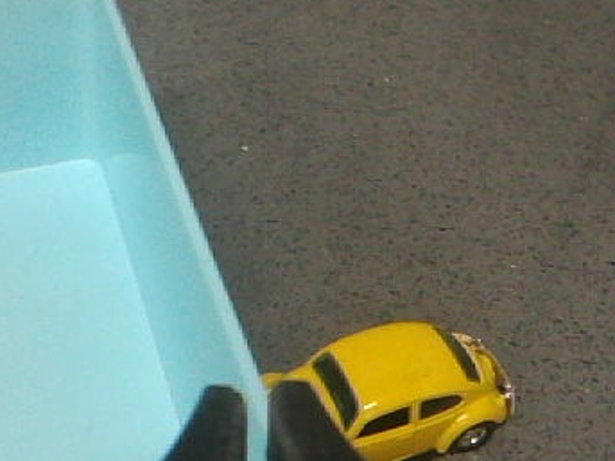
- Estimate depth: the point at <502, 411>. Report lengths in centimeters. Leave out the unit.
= 34.1
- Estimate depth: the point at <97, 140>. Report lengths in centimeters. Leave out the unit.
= 42.1
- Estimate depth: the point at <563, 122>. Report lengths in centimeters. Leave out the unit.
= 49.8
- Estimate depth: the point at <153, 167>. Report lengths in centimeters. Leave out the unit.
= 30.3
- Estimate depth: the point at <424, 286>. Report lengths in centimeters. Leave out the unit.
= 40.1
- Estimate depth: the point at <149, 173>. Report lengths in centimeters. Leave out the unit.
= 31.2
